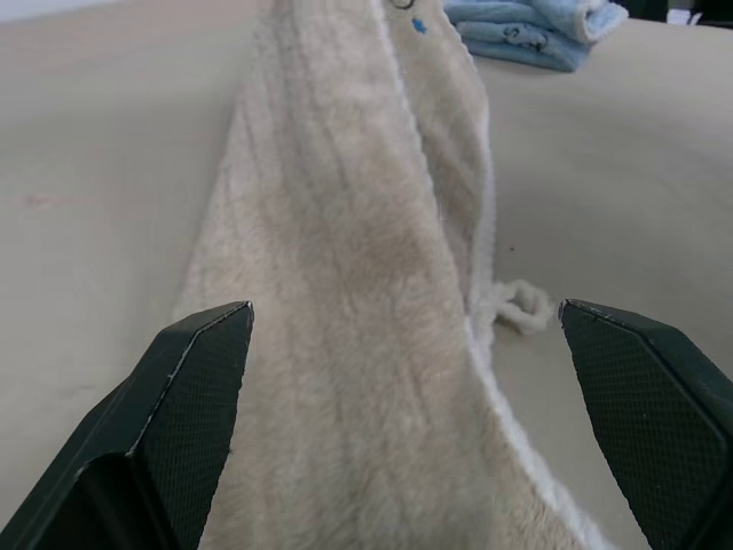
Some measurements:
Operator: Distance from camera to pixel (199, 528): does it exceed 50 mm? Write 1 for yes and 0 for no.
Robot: 1
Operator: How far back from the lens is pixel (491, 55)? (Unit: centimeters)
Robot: 45.2 cm
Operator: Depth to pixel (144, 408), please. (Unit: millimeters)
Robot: 61 mm
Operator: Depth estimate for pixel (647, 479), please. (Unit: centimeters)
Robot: 7.1 cm
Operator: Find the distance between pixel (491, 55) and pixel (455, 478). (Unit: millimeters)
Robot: 454 mm
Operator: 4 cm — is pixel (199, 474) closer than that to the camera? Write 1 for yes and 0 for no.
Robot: 0
